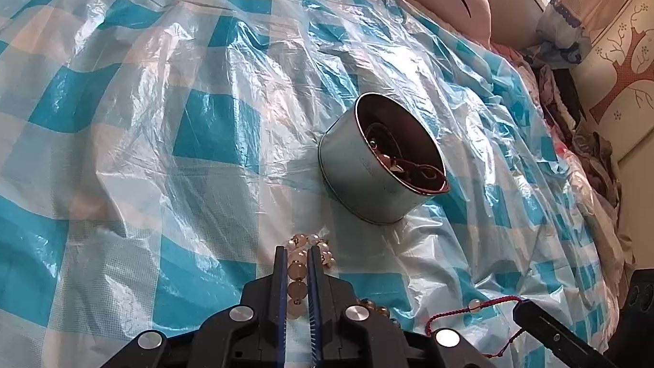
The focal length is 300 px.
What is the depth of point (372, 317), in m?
0.08
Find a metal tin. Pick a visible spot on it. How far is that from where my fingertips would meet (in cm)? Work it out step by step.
Where the fingertips would meet: pixel (291, 258), depth ≈ 13.1 cm
Metal tin: pixel (362, 183), depth ≈ 20.0 cm
Ahead = object depth − fingertip depth = 20.0 − 13.1 = 6.9 cm
Right of the fingertips ≈ 4.9 cm
Down from the fingertips ≈ -3.3 cm
Distance = √(ahead² + right² + down²) = √(6.9² + 4.9² + (-3.3)²) = 9.1 cm
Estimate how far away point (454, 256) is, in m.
0.23
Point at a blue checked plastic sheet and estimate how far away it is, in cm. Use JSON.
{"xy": [127, 92], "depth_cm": 15.9}
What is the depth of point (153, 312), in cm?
9.9
